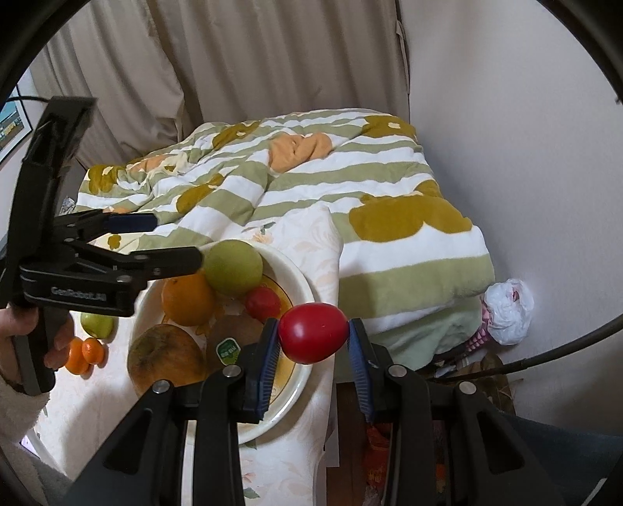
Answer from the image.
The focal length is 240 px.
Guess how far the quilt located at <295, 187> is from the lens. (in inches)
Approx. 25.4 in.
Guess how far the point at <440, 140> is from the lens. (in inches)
Approx. 28.3 in.
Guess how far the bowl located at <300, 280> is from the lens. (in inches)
Approx. 7.8 in.
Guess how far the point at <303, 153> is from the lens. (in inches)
Approx. 27.4 in.
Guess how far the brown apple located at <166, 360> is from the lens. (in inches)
Approx. 5.5 in.
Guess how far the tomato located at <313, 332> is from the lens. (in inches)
Approx. 4.1 in.
